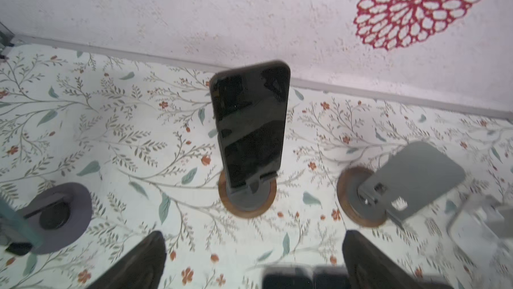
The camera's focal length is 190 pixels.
- Find the gripper displacement, left-right and up-down in the camera view, that aligns it with the slim black phone at x=248, y=90.
- 0 centimetres to the left and 4 centimetres up
- Where does the phone stand at x=419, y=173 sit, left or right, with respect to the gripper?
- right
- In this picture, how far from the camera is the slim black phone at x=248, y=90?
- 16 centimetres
